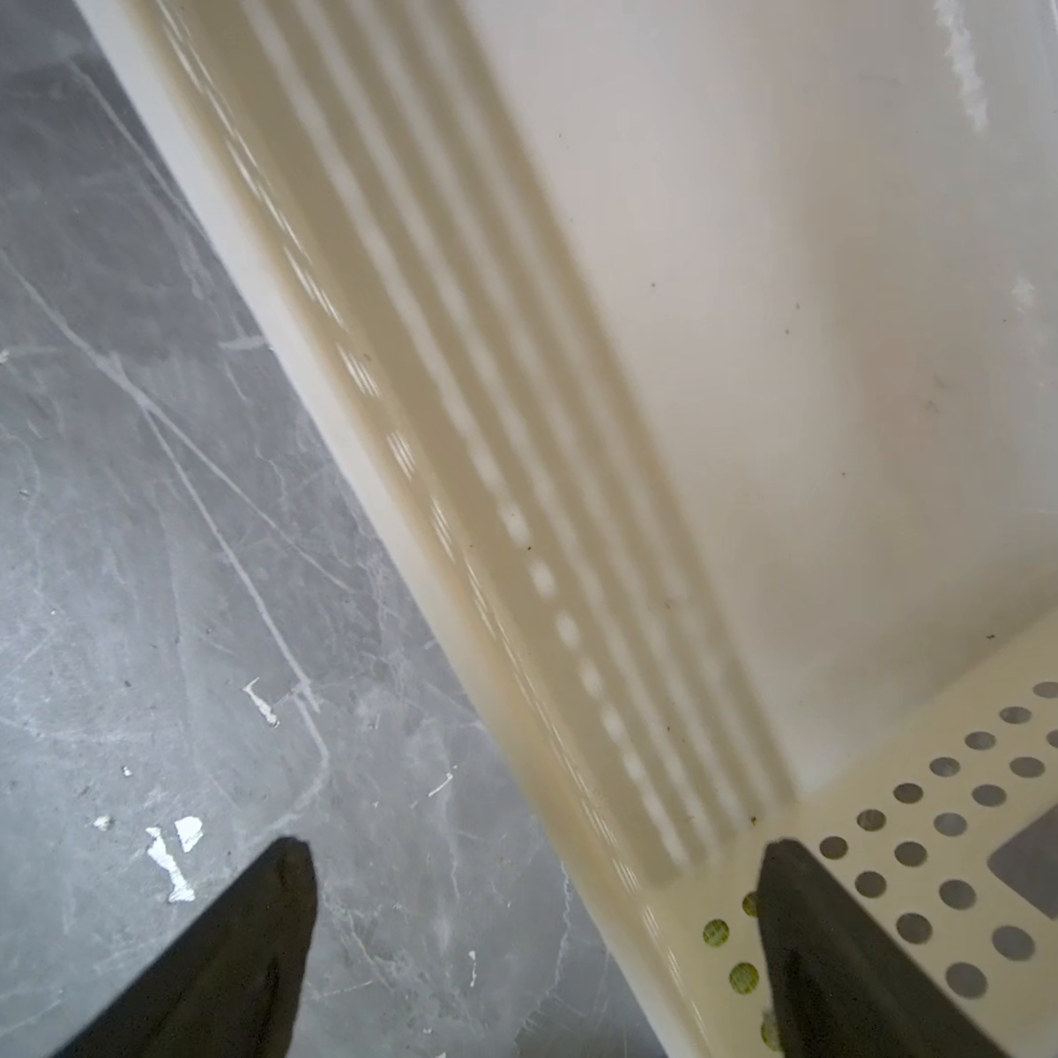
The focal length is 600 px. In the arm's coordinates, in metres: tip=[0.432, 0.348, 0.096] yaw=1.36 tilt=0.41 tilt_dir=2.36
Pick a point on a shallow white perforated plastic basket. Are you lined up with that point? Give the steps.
Shallow white perforated plastic basket: at (812, 339)
Where the gripper would land: (465, 680)
Offset right in the picture ~ 0.110 m
Offset up in the picture ~ 0.096 m
Picture right, in the arm's axes = (cos(yaw), sin(yaw)) = (cos(1.36), sin(1.36)) = (0.209, 0.978)
Picture up, in the arm's axes = (-sin(yaw), cos(yaw)) = (-0.978, 0.209)
Move = offset right * picture right + offset up * picture up = 0.110 * (0.209, 0.978) + 0.096 * (-0.978, 0.209) = (-0.071, 0.128) m
New position = tip + move = (0.432, 0.348) + (-0.071, 0.128) = (0.361, 0.476) m
Distance to move = sqrt((-0.071)**2 + 0.128**2) = 0.146 m
Lined up (within 0.02 m)? 0.146 >= 0.02, so no
